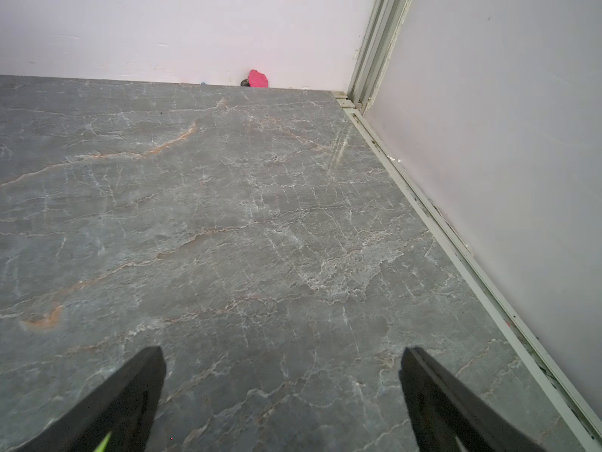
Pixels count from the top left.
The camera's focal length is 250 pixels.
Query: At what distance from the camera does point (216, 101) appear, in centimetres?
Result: approx. 33.1 centimetres
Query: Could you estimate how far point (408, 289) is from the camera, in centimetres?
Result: approx. 21.7 centimetres
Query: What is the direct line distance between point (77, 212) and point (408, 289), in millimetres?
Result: approx. 272 millimetres
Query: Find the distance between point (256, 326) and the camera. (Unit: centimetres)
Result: approx. 16.9 centimetres
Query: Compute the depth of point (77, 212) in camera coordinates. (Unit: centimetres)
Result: approx. 18.5 centimetres
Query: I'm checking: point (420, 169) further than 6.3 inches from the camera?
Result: yes
